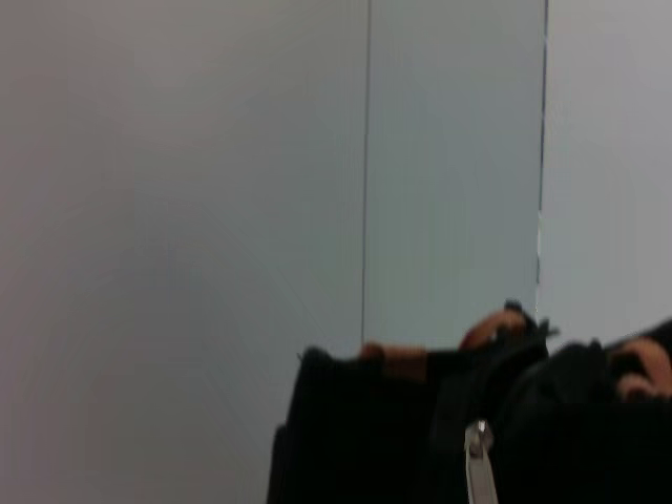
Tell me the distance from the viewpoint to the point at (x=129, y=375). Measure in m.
Around 0.439m.

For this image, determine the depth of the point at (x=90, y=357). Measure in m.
Estimated at 0.417m.

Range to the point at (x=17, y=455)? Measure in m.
That's 0.385m.

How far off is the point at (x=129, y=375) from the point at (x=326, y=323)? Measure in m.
approx 0.196m

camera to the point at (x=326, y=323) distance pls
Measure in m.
0.581m, roughly.

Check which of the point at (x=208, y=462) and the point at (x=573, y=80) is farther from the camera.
The point at (x=573, y=80), by depth.

